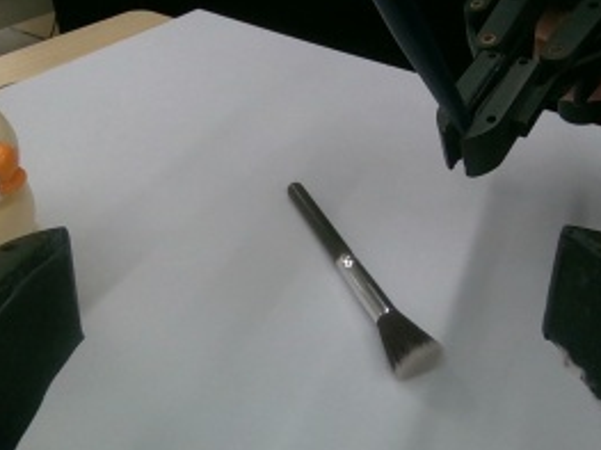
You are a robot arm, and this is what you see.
> How far into the scene is the surface at (172,174), counting from the camera?
342mm.
> How far into the scene is the surface at (110,204), counting from the camera?
311mm.
> How far into the scene is the surface at (225,190), counting from the camera?
336mm.
> How far into the scene is the surface at (398,147), counting from the camera?
402mm.
> How far into the scene is the surface at (405,3), counting from the camera?
113mm.
> How far into the scene is the surface at (540,108), counting from the camera?
181mm.
> Camera-to-surface at (108,131) range?
374mm.
